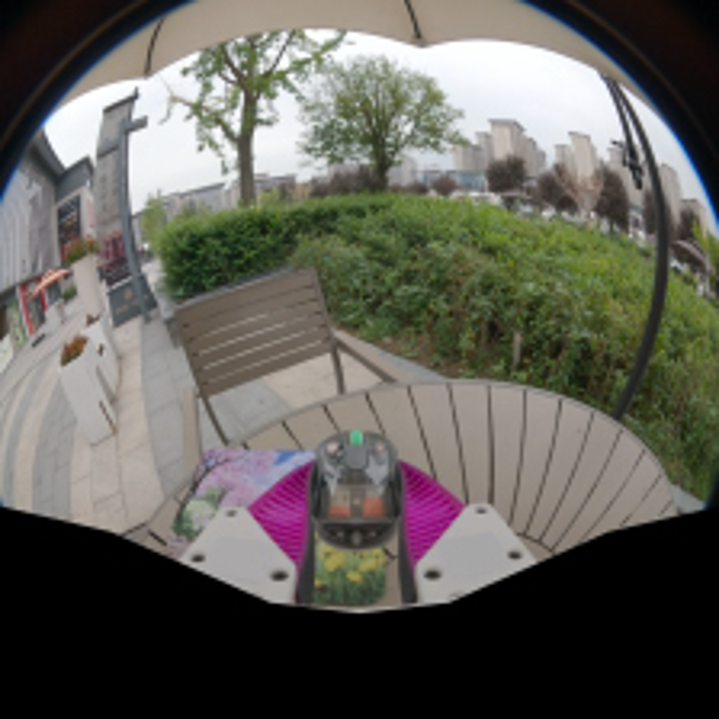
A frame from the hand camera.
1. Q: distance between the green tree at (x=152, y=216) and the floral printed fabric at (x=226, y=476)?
around 541.9 cm
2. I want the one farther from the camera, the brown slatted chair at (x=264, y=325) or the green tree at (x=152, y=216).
the green tree
